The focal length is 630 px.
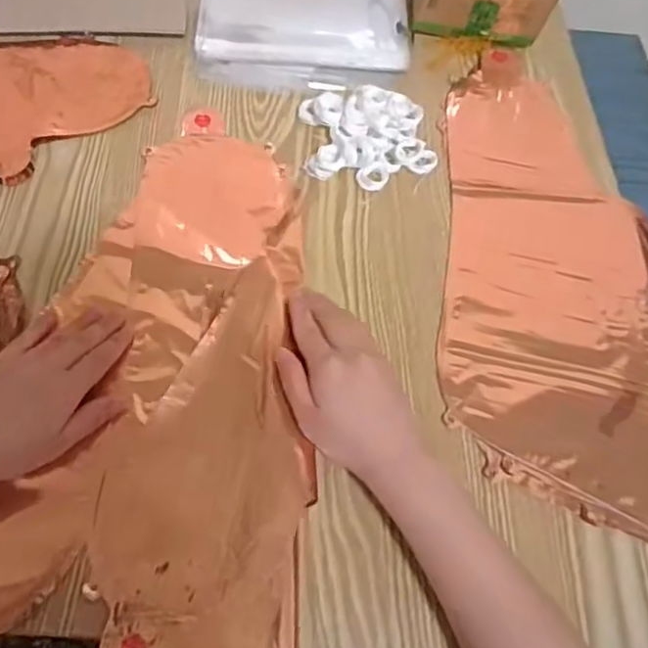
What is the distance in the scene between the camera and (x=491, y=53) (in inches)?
25.36

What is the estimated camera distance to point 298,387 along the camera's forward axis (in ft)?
1.428

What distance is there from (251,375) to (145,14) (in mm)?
402

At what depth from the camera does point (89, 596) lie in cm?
39.3

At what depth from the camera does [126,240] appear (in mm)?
491

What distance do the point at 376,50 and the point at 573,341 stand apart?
12.79 inches

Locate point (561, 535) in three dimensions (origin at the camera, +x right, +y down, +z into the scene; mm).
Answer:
(151, 134, 464)

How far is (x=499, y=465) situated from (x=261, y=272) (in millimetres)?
214

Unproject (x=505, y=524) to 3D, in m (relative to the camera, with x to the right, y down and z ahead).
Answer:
(0.116, 0.128, 0.462)

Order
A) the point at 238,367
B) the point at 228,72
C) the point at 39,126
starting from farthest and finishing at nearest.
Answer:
the point at 228,72, the point at 39,126, the point at 238,367

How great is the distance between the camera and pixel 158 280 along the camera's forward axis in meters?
0.485

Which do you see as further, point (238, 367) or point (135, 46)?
point (135, 46)

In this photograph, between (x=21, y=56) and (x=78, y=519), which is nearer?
(x=78, y=519)

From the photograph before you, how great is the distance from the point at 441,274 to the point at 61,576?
13.72 inches

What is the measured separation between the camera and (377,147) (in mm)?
552

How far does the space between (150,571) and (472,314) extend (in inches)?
11.81

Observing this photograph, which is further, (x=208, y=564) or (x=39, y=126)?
(x=39, y=126)

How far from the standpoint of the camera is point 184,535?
1.358ft

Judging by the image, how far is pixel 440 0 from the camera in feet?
1.995

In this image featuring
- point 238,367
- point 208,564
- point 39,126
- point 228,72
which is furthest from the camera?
point 228,72

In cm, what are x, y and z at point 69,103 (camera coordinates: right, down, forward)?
(-23.1, -20.1, 53.0)

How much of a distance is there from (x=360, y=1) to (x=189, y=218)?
0.321 meters

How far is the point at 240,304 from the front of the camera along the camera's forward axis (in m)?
0.476
